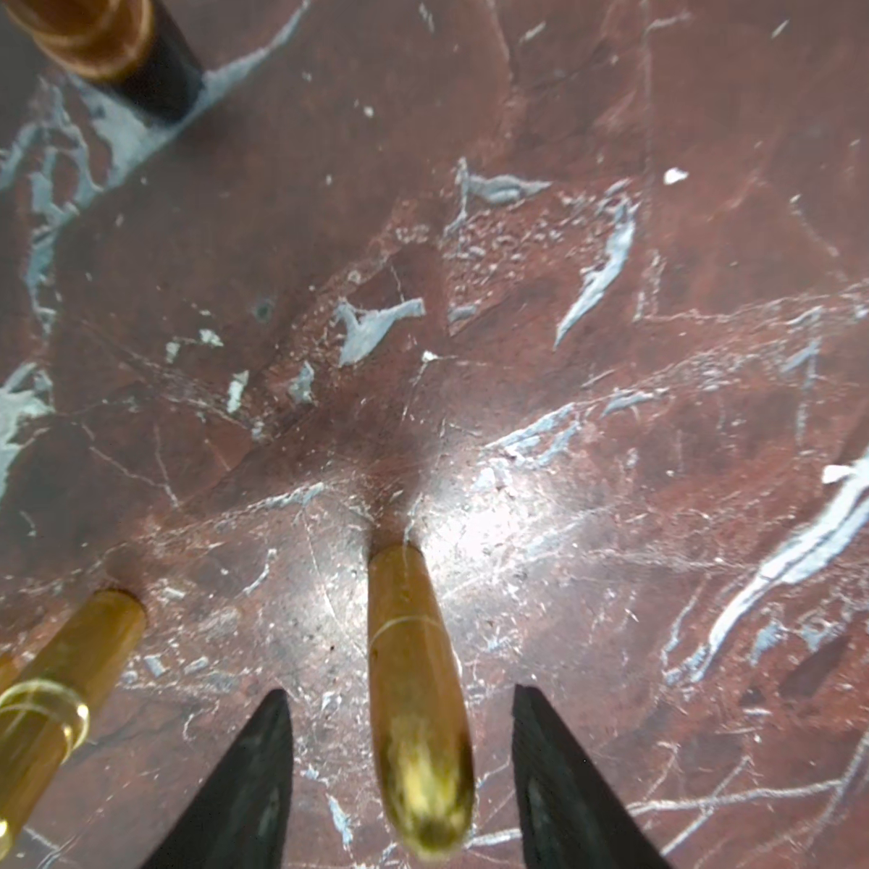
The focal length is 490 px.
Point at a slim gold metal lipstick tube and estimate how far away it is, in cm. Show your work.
Location: (416, 678)
Opposite edges: (370, 704), (463, 695)
Size in the image = √((463 - 370)² + (704 - 695)²) = 93 px
Physical size ≈ 1.9 cm
Distance from the camera = focal length × physical size / size in the image = 490 × 1.9 / 93 = 10.0 cm
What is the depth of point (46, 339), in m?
0.12
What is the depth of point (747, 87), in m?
0.12
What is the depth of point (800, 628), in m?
0.17
